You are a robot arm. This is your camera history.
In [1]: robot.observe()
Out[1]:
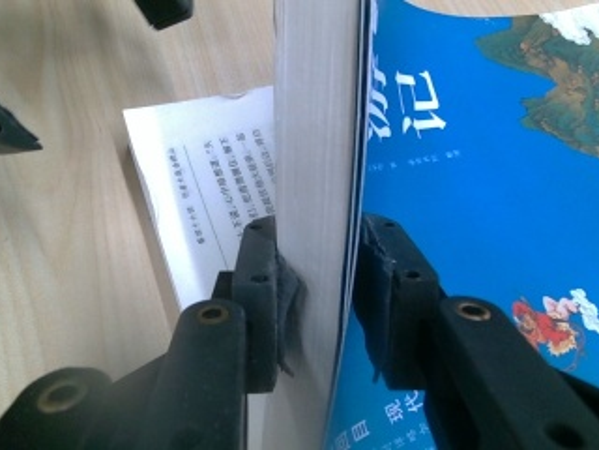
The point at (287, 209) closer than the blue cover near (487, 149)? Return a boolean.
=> True
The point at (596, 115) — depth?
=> About 233mm.
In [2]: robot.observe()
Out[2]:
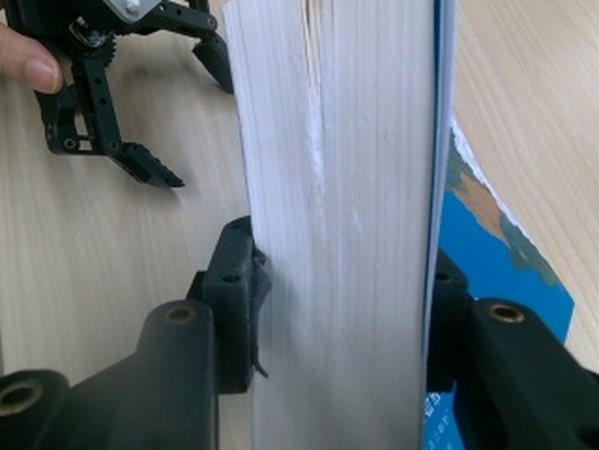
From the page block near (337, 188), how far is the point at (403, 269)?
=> About 20mm apart.
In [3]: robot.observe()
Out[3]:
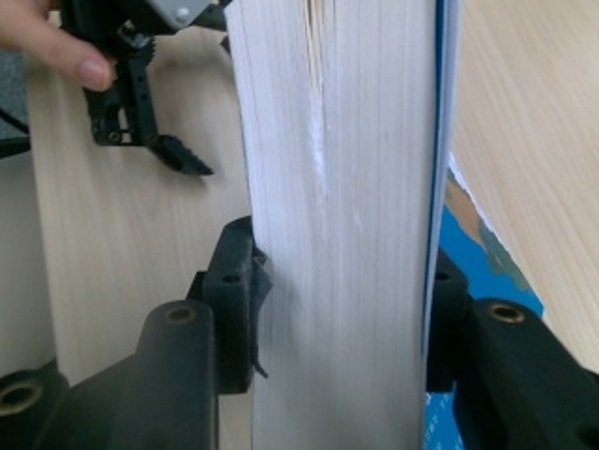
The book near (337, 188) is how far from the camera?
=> I'd say 82mm.
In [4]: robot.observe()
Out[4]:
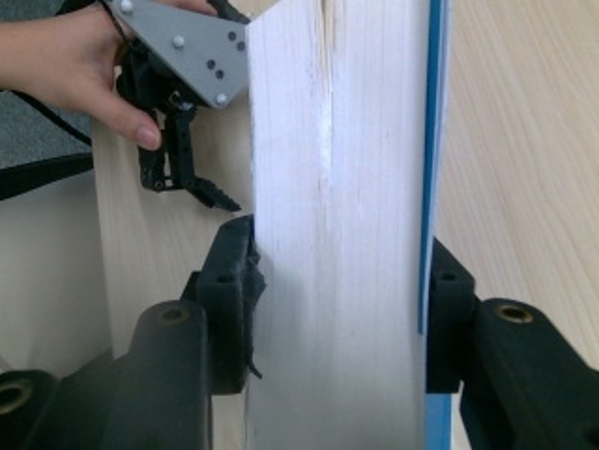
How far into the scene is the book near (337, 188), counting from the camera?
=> About 80mm from the camera.
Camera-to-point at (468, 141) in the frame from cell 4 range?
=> Roughly 352mm.
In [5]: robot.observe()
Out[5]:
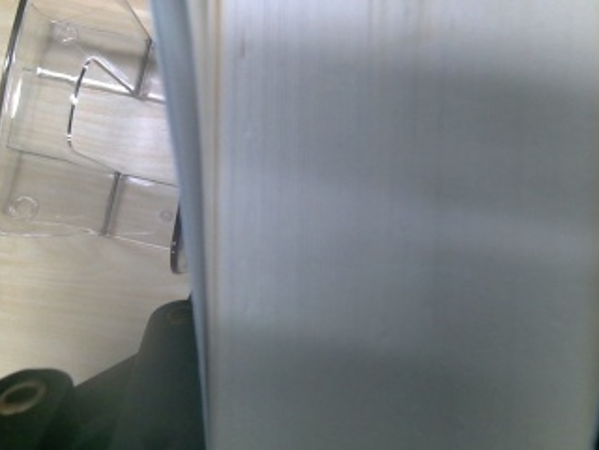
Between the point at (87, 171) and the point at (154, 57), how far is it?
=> Roughly 93mm in a straight line.
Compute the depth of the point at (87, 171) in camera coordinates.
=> 277mm.
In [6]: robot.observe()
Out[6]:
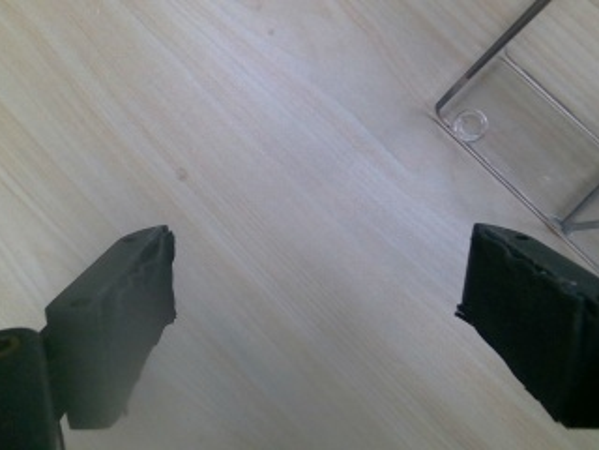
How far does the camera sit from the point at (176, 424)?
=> About 192mm from the camera.
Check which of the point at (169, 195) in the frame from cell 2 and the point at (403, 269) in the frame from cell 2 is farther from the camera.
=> The point at (169, 195) in the frame from cell 2 is the farther one.
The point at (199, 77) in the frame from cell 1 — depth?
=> 189mm from the camera.
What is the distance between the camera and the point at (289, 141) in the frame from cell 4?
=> Depth: 83mm.
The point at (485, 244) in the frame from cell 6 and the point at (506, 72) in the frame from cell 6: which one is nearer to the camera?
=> Should be the point at (485, 244) in the frame from cell 6.
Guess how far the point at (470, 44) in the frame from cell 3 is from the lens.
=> It's roughly 351mm from the lens.
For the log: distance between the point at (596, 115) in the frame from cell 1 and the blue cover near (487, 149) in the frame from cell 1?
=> Approximately 80mm.
